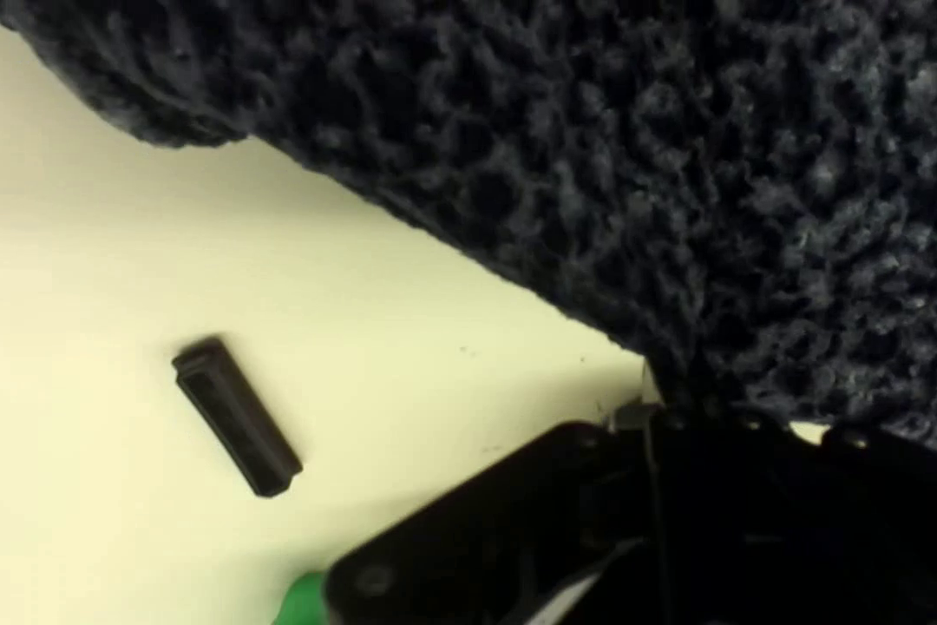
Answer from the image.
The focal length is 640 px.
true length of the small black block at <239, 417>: 71 mm
